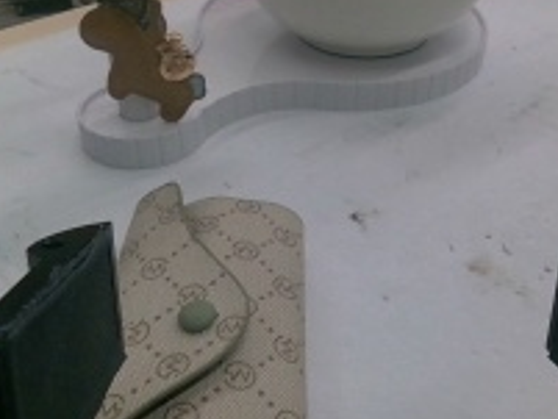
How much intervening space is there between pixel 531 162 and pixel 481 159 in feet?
0.07

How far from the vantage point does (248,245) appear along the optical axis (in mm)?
194

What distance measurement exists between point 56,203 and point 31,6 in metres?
1.93

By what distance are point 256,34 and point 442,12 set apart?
0.10 m

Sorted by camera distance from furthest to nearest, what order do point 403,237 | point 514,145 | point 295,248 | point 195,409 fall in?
point 514,145, point 403,237, point 295,248, point 195,409

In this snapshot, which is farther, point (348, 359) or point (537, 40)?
point (537, 40)

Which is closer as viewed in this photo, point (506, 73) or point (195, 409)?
point (195, 409)

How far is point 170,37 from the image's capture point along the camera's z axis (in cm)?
25.8

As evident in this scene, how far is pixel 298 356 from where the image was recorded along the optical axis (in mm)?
168

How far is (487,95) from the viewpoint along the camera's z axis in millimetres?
329

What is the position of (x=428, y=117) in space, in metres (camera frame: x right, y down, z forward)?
(0.076, -0.046, 0.308)

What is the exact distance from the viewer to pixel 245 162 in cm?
27.5

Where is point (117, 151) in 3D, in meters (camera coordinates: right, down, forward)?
(-0.071, -0.025, 0.267)

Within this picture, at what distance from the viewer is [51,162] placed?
0.895ft

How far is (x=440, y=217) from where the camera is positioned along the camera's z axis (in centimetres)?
24.4

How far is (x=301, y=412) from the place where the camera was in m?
0.15

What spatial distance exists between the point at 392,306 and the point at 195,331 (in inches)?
3.06

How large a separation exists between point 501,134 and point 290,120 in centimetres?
10.4

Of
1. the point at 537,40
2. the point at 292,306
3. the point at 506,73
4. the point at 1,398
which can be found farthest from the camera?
the point at 537,40

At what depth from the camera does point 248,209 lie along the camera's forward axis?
0.689 feet

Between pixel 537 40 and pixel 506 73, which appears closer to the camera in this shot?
pixel 506 73

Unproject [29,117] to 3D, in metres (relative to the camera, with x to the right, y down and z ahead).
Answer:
(-0.125, -0.045, 0.303)

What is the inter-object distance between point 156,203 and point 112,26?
3.31 inches
